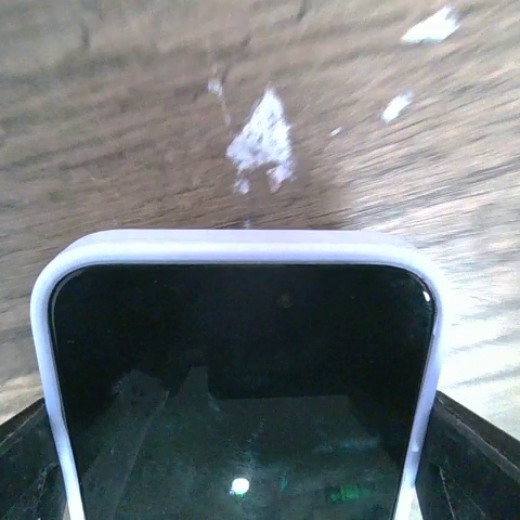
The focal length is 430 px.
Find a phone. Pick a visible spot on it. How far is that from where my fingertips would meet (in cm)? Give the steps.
Where the fingertips would meet: pixel (241, 418), depth ≈ 9.5 cm
Phone: pixel (235, 374), depth ≈ 8.0 cm
Forward = object depth - fingertip depth = 8.0 - 9.5 = -1.5 cm
Right of the fingertips ≈ -0.1 cm
Down from the fingertips ≈ -1.4 cm
Total distance = sqrt(forward^2 + right^2 + down^2) = sqrt((-1.5)^2 + (-0.1)^2 + (-1.4)^2) = 2.1 cm
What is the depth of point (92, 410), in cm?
8.1
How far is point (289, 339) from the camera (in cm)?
7.7
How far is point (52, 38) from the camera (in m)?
0.086
